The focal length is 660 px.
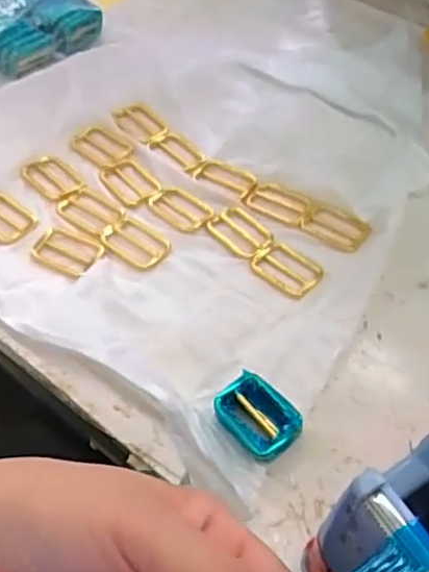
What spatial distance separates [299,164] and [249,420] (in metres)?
0.212

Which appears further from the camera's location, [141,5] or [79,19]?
[141,5]

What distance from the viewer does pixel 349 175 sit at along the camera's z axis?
0.464 meters

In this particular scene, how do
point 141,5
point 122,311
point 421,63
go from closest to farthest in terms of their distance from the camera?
point 122,311
point 421,63
point 141,5

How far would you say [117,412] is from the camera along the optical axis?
14.55 inches

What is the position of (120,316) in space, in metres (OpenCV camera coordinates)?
(-0.056, 0.018, 0.398)

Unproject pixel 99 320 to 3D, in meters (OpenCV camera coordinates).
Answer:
(-0.066, 0.020, 0.387)

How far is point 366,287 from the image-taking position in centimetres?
41.1

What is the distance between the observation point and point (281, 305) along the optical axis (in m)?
0.414

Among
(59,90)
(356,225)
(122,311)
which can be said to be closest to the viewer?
(122,311)

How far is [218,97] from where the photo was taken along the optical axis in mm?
537

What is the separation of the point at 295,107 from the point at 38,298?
24.9cm

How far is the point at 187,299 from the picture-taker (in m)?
0.420

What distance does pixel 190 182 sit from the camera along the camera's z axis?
1.598 ft

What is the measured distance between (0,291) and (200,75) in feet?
0.834

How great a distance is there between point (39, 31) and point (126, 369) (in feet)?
1.137

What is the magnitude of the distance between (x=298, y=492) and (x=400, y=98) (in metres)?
0.350

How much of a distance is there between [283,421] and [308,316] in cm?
8.5

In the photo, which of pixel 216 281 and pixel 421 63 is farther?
pixel 421 63

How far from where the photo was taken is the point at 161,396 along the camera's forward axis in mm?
336

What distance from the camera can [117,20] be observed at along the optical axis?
0.634 m

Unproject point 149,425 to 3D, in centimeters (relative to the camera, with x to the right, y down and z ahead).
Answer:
(-3.6, 7.7, 36.4)

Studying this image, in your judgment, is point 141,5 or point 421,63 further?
point 141,5
